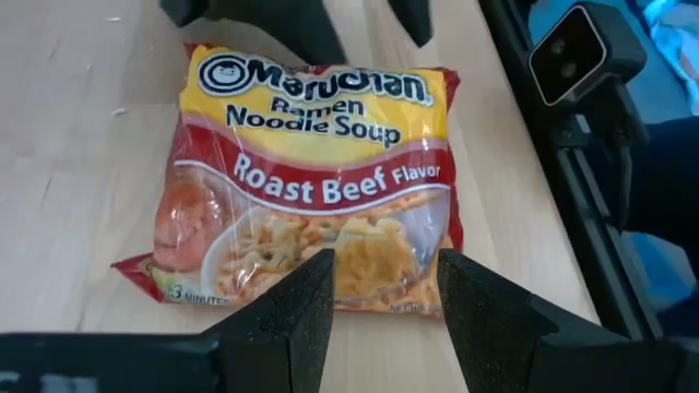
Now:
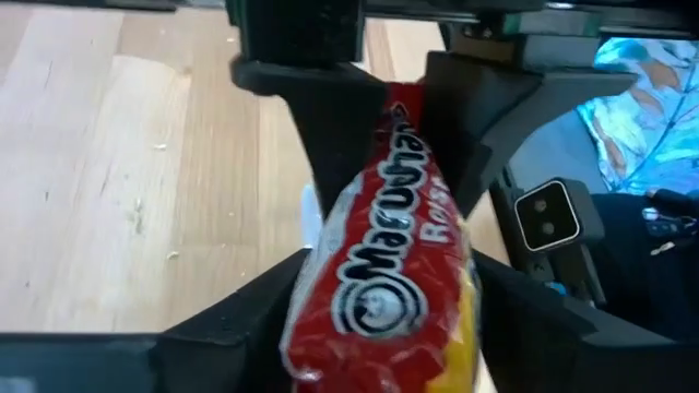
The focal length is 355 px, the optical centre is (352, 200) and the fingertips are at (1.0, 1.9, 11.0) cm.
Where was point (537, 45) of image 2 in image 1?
out of view
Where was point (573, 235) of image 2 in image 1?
[598, 64]
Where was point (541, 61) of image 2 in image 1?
out of view
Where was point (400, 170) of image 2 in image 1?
out of view
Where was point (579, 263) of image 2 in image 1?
[612, 103]
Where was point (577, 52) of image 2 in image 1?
out of view
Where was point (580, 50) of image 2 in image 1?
out of view
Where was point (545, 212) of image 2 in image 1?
[564, 51]
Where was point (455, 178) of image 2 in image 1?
out of view
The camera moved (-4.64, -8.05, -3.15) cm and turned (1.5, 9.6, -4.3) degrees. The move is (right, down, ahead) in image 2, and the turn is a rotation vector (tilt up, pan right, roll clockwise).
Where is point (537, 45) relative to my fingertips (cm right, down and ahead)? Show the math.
In image 1: out of view, so can't triangulate
Depth: about 9.1 cm
Right of the camera = (x - centre x) * depth / focal length = (537 - 352) * 9.1 / 355 = 4.7 cm
Down from the camera = (y - centre y) * depth / focal length = (45 - 200) * 9.1 / 355 = -4.0 cm
Offset = (right, down, depth) - fingertips = (4.7, -4.0, 9.1) - (1.0, 1.9, 11.0) = (3.7, -5.9, -1.9) cm
Between the fingers? no
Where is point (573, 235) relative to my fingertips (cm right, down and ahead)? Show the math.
In image 1: (598, 64)
Lens distortion: small
Without the rotation = (598, 64) rotated by (-1.5, -9.6, 4.3) degrees = (525, 101)
Disparity in y = 101 - 235 = -134 px
Pixels from centre = 101 - 200 = -99 px
Depth = (focal length * move down - pixels from centre * move ahead) / disparity = (355 * (-8.05) - (-99) * (-3.15)) / (-134) = (-2857.75 - 311.85) / (-134) = -3169.6 / (-134) = 23.7 cm
Right of the camera: about 14.9 cm
Down from the camera: about 2.4 cm
Offset = (right, down, depth) - fingertips = (14.9, 2.4, 23.7) - (1.0, 1.9, 11.0) = (13.9, 0.5, 12.7) cm
Between the fingers? no
